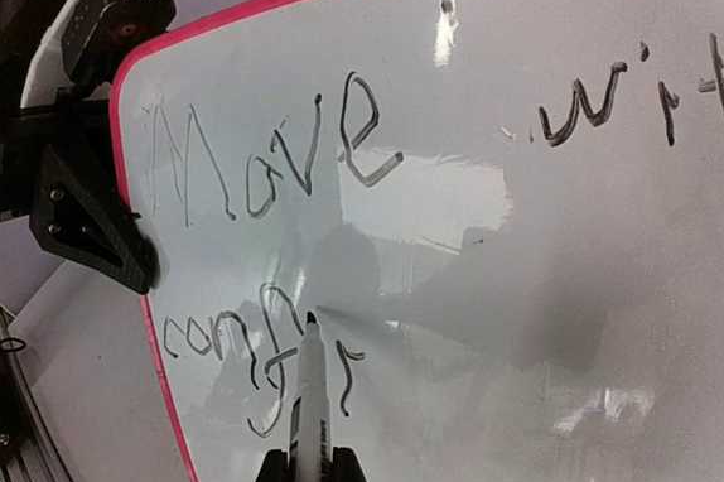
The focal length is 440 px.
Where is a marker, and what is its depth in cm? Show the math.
Pixel: (307, 396)
Opposite edges: (290, 429), (331, 429)
Apparent size = 331 - 290 = 41 px
Physical size ≈ 1.0 cm
Distance = focal length * physical size / apparent size = 440 * 1.0 / 41 = 10.7 cm
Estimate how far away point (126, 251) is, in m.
0.18
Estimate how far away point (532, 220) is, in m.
0.11
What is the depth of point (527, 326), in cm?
11.5
